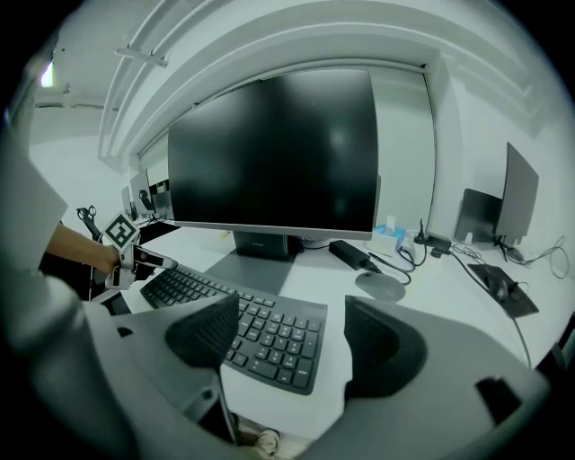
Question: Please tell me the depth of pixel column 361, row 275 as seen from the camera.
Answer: 29.1 cm.

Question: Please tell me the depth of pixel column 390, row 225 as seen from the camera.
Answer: 36.4 cm.

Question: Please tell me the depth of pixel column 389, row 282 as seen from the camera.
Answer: 24.1 cm.

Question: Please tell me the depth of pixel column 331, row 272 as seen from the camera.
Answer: 33.0 cm.

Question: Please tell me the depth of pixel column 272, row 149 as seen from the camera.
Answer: 23.0 cm.

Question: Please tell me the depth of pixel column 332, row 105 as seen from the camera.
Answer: 18.0 cm.

